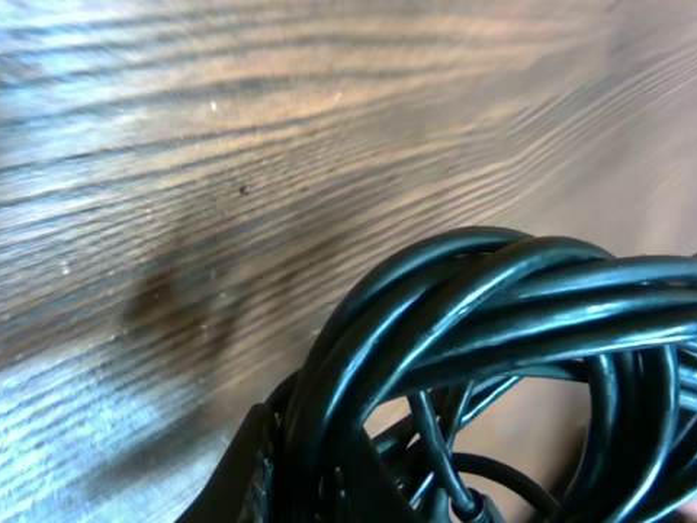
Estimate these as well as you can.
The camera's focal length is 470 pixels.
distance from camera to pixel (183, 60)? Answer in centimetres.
It's roughly 10.1 cm from the lens.
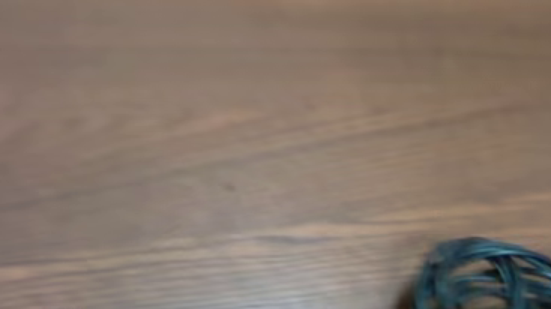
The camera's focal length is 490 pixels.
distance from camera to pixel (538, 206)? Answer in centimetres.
It's roughly 41.7 cm from the lens.
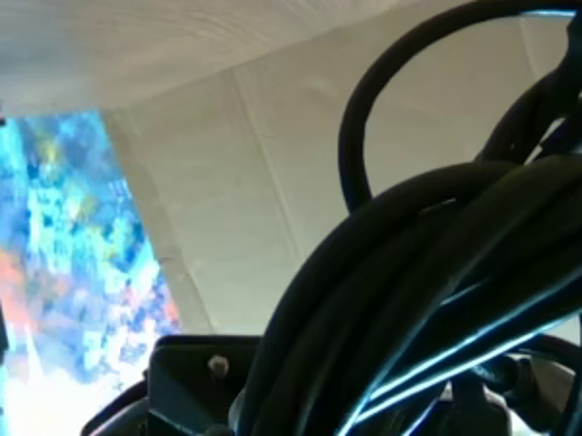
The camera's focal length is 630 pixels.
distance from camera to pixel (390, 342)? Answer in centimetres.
It's roughly 8.5 cm from the lens.
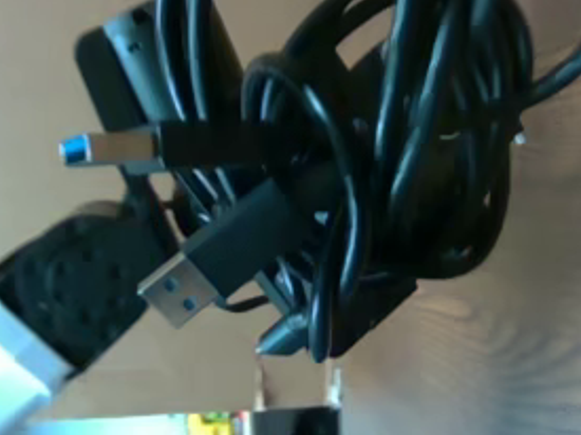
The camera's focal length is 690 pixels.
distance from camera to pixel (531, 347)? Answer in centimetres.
It's roughly 41.3 cm from the lens.
